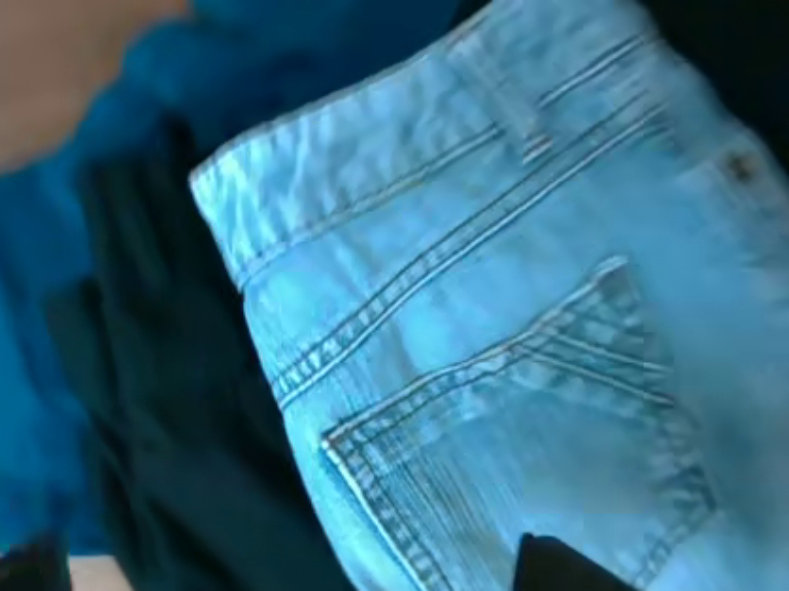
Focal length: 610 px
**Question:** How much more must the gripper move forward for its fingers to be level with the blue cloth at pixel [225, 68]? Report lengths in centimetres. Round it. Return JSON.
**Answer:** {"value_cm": 21}

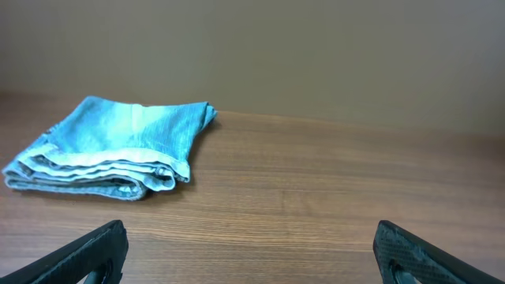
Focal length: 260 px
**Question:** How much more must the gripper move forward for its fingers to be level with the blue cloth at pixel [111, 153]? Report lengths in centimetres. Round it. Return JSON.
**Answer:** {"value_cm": 22}

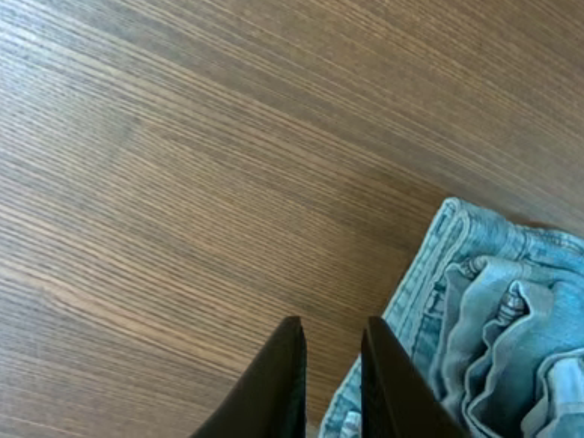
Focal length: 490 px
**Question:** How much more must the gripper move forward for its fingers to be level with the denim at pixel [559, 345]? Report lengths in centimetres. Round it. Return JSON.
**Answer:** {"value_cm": 12}

